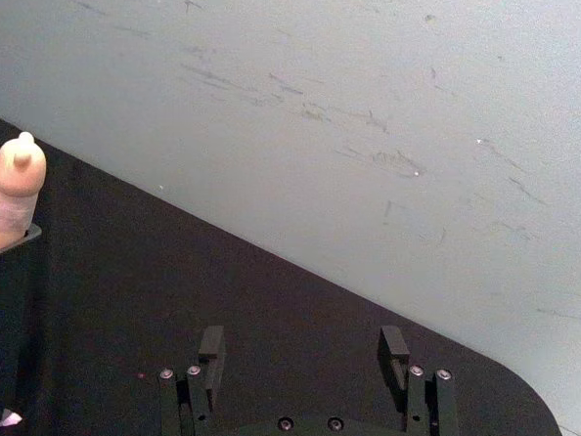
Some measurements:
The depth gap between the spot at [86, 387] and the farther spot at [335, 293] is 183 millimetres.
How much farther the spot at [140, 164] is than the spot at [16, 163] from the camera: 332 millimetres.
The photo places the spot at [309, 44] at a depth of 368 millimetres.
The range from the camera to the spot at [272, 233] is 451 millimetres.
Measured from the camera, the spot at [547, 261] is 381 millimetres away.
